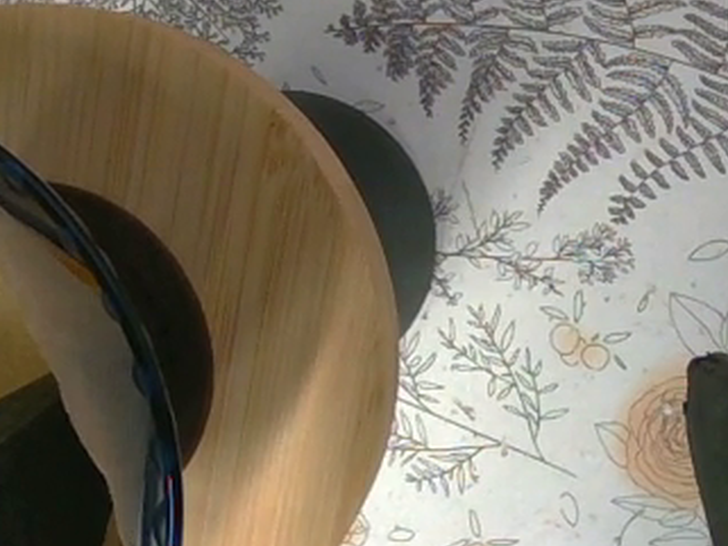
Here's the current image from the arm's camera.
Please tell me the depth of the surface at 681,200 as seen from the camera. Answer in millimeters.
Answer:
approx. 279 mm
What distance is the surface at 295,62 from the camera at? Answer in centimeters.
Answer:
approx. 29.9 cm
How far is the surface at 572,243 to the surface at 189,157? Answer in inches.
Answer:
approx. 6.2 in
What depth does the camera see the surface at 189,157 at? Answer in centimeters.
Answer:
approx. 15.9 cm
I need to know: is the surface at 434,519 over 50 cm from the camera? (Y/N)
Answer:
N
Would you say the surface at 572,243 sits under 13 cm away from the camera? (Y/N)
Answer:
N
